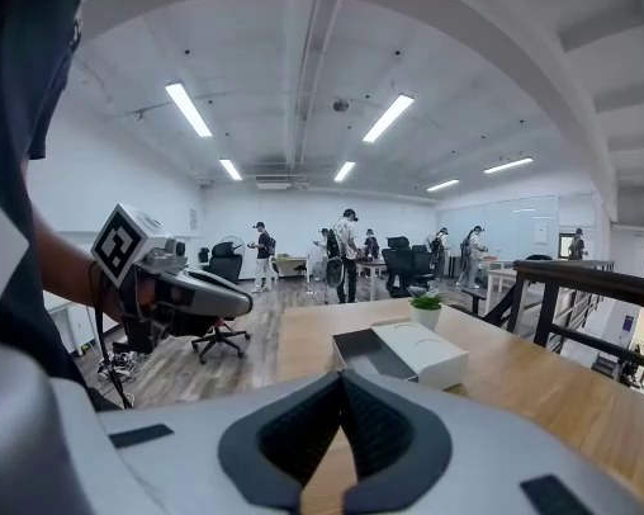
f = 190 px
Of the spot at pixel x=233, y=137 and the box @ x=424, y=350, the shallower in depth is the box @ x=424, y=350.
For the spot at pixel x=356, y=145 versus the spot at pixel x=378, y=225, the deeper object is the spot at pixel x=378, y=225.
The z-distance from the camera to the spot at pixel x=250, y=236 is 5.67 m.
